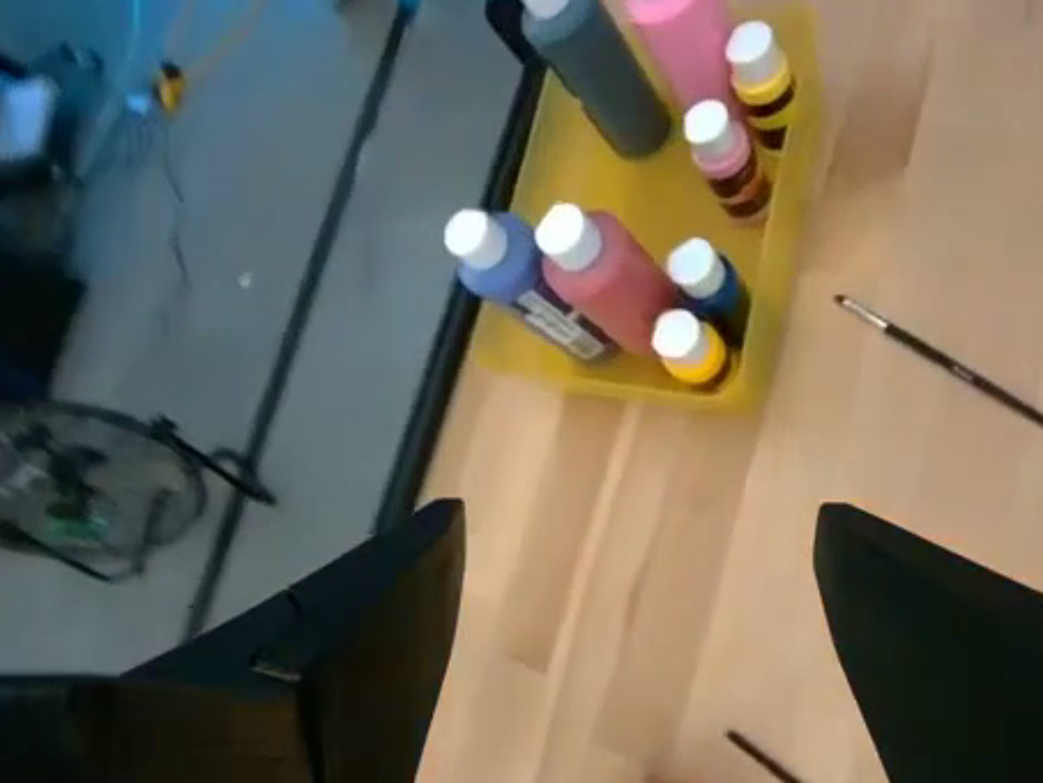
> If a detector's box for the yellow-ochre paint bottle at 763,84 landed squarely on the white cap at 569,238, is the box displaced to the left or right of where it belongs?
Left.
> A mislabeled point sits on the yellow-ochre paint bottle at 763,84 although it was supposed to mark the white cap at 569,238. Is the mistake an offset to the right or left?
Right.
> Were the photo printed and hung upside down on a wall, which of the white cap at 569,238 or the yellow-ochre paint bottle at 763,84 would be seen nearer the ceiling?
The white cap.
